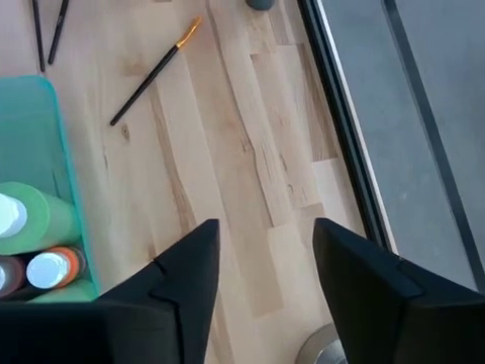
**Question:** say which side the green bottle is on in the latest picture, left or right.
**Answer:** left

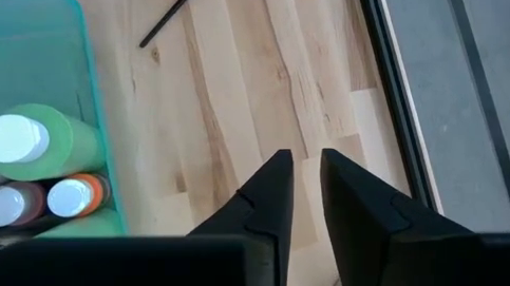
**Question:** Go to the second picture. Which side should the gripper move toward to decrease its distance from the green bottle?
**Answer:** left

